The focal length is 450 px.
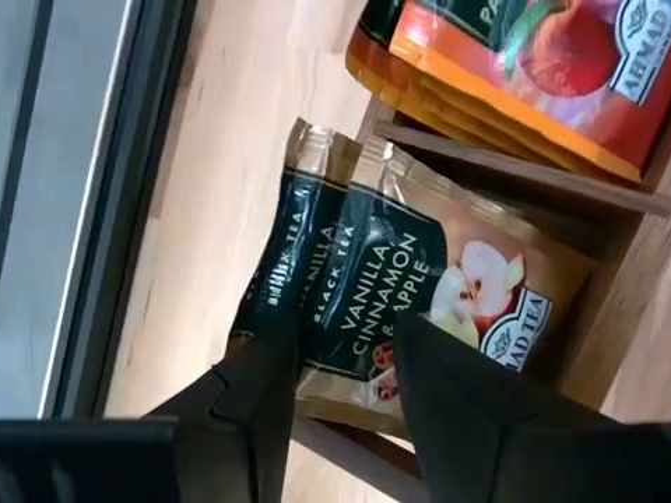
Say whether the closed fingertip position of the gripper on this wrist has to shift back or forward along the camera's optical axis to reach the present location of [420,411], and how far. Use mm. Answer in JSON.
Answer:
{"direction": "back", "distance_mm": 23}

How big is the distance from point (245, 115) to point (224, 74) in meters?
0.023

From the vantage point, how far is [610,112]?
10.1 centimetres

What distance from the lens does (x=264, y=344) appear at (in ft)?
0.279

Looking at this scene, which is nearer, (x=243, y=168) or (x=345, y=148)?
(x=345, y=148)

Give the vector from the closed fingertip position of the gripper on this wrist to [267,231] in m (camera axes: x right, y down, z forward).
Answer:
(-0.031, -0.029, 0.079)

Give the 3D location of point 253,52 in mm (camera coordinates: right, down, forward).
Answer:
(-36, -86, 194)

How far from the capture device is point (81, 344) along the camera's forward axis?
7.81 inches

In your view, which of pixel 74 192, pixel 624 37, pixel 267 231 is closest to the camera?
pixel 624 37

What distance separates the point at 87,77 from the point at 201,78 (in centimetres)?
145.9

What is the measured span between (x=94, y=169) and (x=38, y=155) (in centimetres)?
155.5

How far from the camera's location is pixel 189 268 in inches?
7.94

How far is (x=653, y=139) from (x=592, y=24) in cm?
3.0

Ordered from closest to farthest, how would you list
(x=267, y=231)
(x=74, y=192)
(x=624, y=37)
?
(x=624, y=37), (x=267, y=231), (x=74, y=192)

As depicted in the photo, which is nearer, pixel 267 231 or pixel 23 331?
pixel 267 231

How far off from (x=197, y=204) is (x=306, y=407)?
12.7 centimetres

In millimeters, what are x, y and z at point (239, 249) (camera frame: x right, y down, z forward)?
(-41, -1, 193)

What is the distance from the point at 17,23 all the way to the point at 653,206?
1.990m

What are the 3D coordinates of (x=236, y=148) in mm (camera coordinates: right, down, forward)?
(-43, -45, 195)

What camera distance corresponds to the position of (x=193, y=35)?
20.5 cm

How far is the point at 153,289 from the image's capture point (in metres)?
0.208

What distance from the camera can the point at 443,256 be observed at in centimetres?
10.4

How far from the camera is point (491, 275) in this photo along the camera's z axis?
108mm

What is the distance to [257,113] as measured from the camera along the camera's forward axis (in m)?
0.192

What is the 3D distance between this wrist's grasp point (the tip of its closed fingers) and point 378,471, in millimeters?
35

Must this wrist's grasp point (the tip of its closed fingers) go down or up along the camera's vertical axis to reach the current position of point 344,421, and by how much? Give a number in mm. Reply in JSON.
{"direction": "down", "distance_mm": 19}

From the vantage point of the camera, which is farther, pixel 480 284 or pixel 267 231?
pixel 267 231
